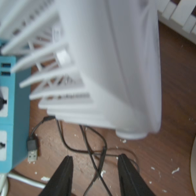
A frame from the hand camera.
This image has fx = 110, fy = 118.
Gripper needs to go left or right to reach the loose USB plug at pixel (32, 147)? Answer: My answer: left.
How far in the gripper's pointing direction does the loose USB plug at pixel (32, 147) lie beyond the fingertips? Report lengths in cm. Answer: Close to 5.0 cm.
